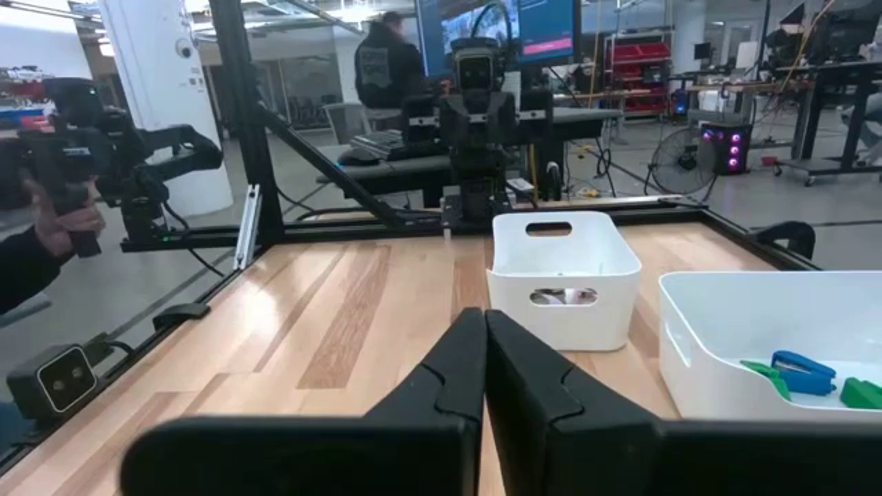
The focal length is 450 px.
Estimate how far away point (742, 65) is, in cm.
441.2
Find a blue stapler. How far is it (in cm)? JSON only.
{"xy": [806, 376], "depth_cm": 33.4}
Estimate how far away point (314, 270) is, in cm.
65.8
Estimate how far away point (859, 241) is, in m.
2.748
